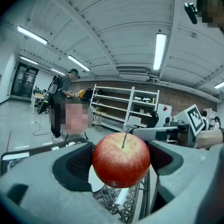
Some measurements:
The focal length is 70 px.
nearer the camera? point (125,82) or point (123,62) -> point (123,62)
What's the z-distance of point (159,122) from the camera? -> 2.04 meters
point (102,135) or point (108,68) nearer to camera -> point (102,135)
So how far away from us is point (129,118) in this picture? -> 2.54 meters
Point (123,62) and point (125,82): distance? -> 1.18 meters
